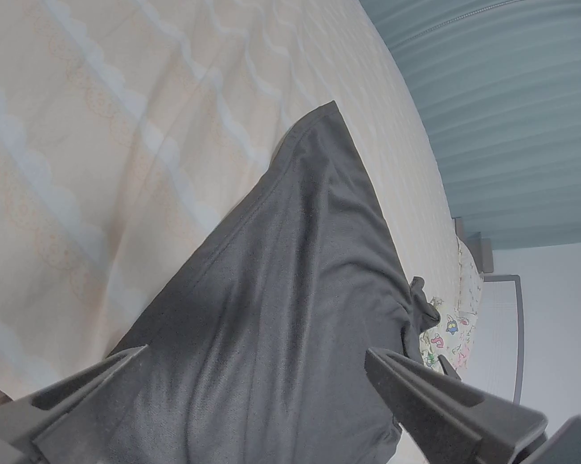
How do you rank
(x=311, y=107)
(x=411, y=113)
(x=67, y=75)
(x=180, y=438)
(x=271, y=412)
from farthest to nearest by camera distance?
(x=411, y=113) → (x=311, y=107) → (x=271, y=412) → (x=180, y=438) → (x=67, y=75)

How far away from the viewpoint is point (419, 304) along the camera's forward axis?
1.656 ft

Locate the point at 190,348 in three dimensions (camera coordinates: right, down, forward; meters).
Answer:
(-0.063, 0.076, 0.130)

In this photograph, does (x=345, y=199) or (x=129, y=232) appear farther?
(x=345, y=199)

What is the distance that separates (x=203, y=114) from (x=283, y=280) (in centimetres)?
15.3

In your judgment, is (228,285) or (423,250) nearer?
(228,285)

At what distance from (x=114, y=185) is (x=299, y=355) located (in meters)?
0.205

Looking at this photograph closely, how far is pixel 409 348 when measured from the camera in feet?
1.424

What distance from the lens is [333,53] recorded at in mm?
385

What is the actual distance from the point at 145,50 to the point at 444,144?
1.762m

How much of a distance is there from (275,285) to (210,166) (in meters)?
0.110

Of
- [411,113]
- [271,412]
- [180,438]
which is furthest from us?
[411,113]

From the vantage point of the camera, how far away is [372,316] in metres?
0.332

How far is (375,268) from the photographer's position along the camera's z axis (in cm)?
34.2

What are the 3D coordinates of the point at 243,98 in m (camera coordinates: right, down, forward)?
(-0.041, -0.127, 0.199)

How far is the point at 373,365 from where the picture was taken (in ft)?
0.281

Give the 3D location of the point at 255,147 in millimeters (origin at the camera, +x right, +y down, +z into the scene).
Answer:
(-30, -76, 200)

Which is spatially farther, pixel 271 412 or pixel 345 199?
pixel 345 199

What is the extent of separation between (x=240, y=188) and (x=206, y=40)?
0.508ft

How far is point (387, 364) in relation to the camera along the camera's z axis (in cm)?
7.8

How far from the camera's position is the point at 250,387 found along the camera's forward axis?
0.160 m

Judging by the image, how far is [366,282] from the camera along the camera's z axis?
1.050 feet

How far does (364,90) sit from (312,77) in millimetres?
215
